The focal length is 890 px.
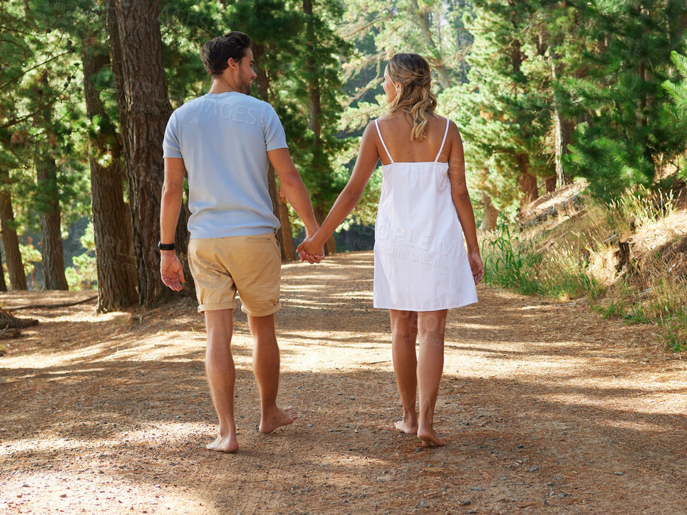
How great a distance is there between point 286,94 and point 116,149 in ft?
52.8

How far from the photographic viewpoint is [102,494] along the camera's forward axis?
172 inches

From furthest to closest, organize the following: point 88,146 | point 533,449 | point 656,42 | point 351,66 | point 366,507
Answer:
point 351,66 → point 88,146 → point 656,42 → point 533,449 → point 366,507

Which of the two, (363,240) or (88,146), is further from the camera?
(363,240)

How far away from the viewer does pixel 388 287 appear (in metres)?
4.74

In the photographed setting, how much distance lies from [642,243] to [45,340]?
854cm

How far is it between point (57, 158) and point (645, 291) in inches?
774

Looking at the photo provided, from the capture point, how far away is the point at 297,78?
2887 centimetres

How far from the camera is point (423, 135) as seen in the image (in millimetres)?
4656

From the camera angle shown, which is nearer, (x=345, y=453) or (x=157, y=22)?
(x=345, y=453)

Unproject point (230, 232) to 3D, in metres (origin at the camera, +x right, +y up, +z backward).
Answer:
(-0.59, 0.13, -4.80)

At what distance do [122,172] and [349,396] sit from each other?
37.5 feet

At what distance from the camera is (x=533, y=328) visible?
9.39 meters

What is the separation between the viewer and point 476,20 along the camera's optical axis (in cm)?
2568

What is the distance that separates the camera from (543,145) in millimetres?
23306

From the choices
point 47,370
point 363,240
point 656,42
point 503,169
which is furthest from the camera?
point 363,240

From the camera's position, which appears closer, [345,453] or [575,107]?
[345,453]

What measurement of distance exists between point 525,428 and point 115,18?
32.9 ft

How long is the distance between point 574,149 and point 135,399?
7.68 m

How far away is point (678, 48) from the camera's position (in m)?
11.3

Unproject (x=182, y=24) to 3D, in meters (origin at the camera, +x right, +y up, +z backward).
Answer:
(-3.11, 4.56, -17.83)

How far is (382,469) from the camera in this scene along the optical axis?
178 inches

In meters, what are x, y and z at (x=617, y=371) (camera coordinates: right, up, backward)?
(2.16, -0.90, -6.83)
